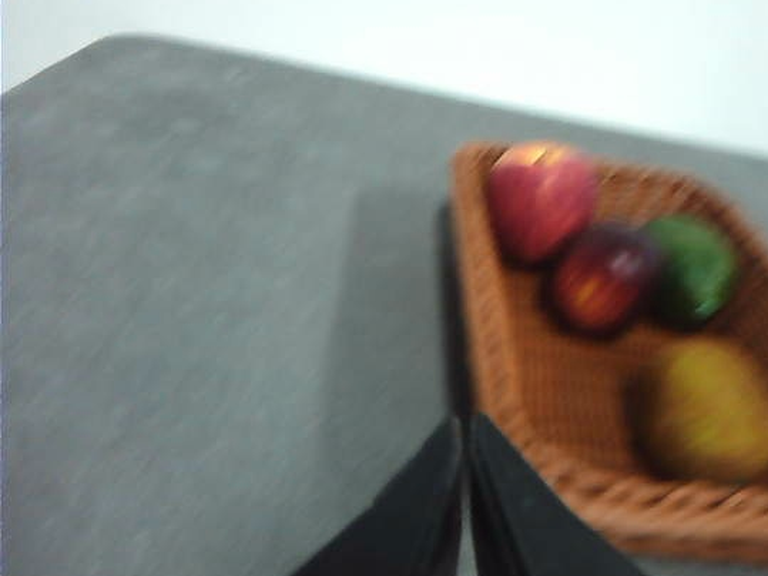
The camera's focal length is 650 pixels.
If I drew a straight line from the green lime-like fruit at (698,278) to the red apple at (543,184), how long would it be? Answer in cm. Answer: 10.3 centimeters
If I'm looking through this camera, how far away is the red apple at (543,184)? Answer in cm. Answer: The depth is 37.9 centimeters.
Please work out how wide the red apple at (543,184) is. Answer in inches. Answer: Roughly 2.6 inches.
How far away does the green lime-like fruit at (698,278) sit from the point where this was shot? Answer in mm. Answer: 366 millimeters, roughly.
